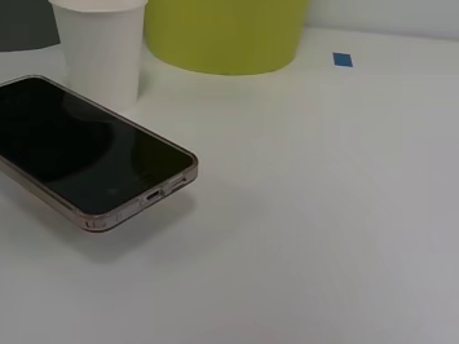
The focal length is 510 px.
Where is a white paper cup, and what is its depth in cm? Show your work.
Location: (100, 36)
Edge pixels: (62, 42), (140, 50)
Size in the image = √((140 − 62)² + (50 − 42)²) = 78 px
Physical size ≈ 5.8 cm
Distance = focal length × physical size / size in the image = 510 × 5.8 / 78 = 37.9 cm
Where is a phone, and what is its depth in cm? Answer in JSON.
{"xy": [96, 168], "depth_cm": 27.2}
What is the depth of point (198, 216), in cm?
30.8
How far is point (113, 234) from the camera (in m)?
0.289
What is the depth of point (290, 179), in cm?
34.7
